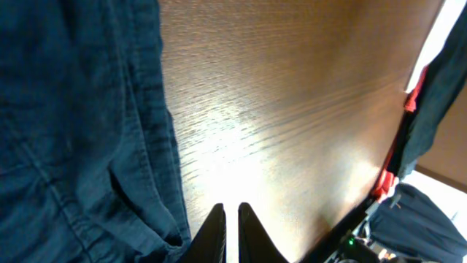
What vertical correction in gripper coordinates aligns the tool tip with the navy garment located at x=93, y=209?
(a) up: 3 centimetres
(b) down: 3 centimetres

b

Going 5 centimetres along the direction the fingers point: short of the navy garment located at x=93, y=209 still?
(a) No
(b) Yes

a

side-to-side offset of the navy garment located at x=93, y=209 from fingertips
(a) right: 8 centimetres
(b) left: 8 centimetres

b

